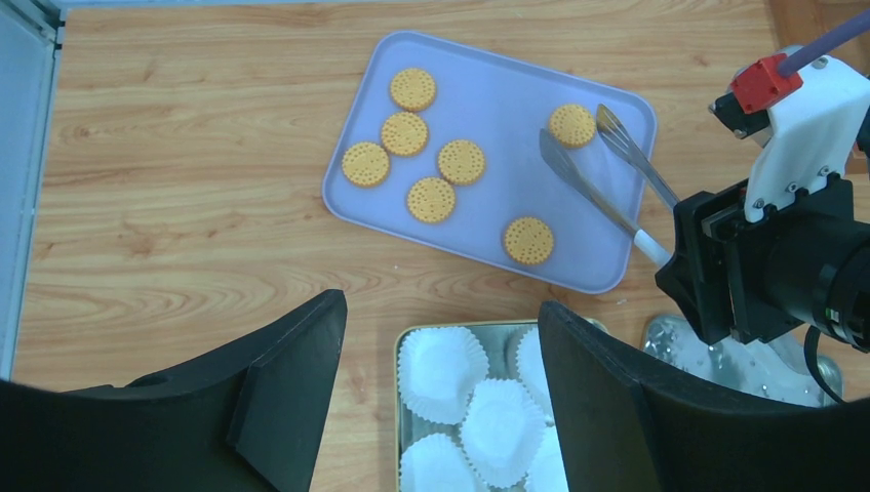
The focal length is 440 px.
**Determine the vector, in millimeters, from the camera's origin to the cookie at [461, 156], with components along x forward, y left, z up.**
(448, -18, 95)

